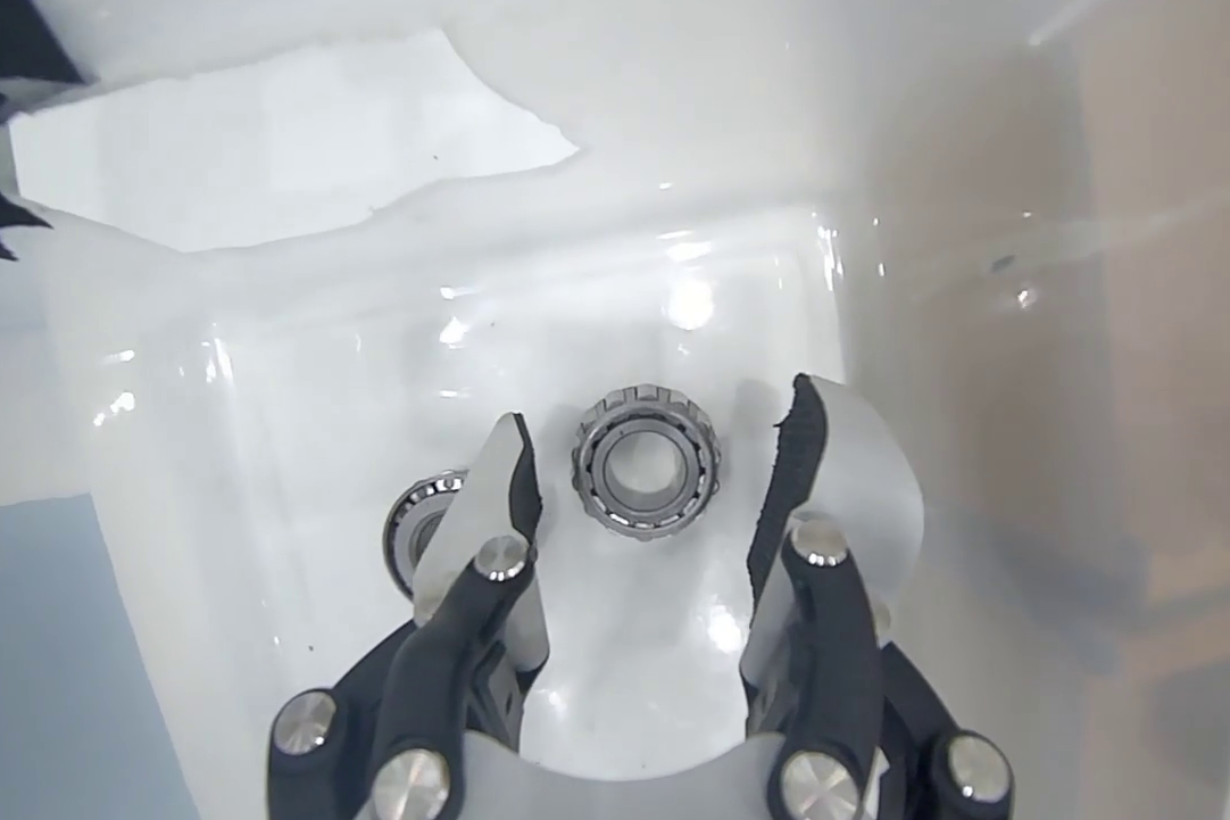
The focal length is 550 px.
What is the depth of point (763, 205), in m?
0.13
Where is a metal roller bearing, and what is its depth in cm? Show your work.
Position in the image: (645, 460)
Edges: (646, 384), (646, 539)
Span in pixels = 539 - 384 = 155 px
Actual span ≈ 3.8 cm
Depth = focal length · actual span / span in pixels = 550 · 3.8 / 155 = 13.5 cm
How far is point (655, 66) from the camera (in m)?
0.13
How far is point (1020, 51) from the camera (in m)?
0.12
